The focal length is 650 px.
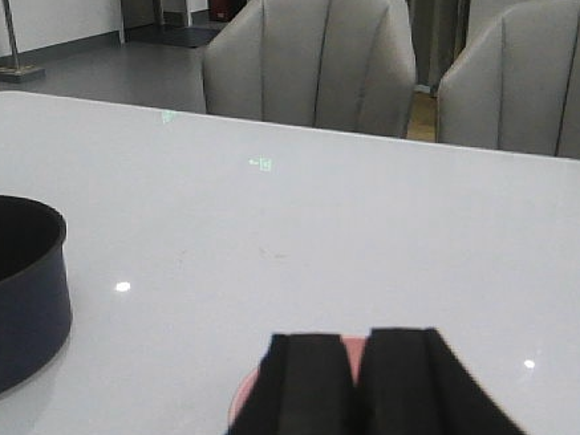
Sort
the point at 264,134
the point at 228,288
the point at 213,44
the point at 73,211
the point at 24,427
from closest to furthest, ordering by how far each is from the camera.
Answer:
the point at 24,427 → the point at 228,288 → the point at 73,211 → the point at 264,134 → the point at 213,44

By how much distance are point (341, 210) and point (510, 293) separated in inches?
8.74

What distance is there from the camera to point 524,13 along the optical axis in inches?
48.40

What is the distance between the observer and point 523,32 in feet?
4.038

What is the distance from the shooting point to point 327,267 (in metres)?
0.610

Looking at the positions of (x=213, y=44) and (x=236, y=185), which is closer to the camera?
(x=236, y=185)

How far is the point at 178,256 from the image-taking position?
62.9cm

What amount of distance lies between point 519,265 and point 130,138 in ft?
1.891

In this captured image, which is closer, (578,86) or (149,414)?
(149,414)

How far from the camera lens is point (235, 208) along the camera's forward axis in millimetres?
727

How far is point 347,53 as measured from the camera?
4.550 feet

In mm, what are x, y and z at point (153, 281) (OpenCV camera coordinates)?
(-119, 56, 586)

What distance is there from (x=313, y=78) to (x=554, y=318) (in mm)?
1009

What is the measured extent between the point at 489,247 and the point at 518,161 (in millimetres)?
265

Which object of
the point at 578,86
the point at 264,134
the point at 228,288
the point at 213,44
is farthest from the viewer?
the point at 213,44

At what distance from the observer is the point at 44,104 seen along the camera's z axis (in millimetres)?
1102

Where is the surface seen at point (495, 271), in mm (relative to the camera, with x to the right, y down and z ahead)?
(191, 50, 598)

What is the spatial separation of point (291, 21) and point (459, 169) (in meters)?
0.725

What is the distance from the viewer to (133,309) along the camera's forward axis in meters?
0.547

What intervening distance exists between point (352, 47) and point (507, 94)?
0.342 metres

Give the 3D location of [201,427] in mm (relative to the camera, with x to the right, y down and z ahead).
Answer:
(-56, 134, 428)

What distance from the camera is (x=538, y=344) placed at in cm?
49.7

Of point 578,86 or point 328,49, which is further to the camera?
point 328,49
